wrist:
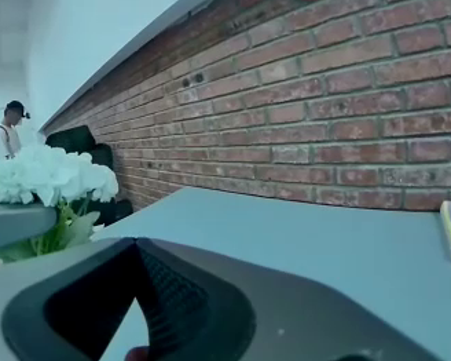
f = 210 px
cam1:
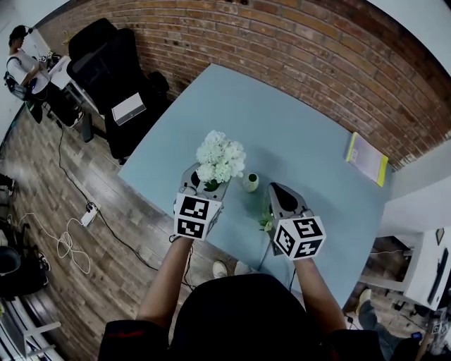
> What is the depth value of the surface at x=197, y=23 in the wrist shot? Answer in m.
0.612
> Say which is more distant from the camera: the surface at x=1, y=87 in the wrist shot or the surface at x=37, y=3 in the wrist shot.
surface at x=1, y=87 in the wrist shot
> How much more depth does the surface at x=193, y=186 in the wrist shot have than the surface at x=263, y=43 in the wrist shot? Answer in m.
0.397
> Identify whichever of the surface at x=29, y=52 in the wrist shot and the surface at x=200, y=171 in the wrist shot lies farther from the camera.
surface at x=29, y=52 in the wrist shot
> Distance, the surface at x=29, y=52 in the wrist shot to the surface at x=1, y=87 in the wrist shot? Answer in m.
1.137
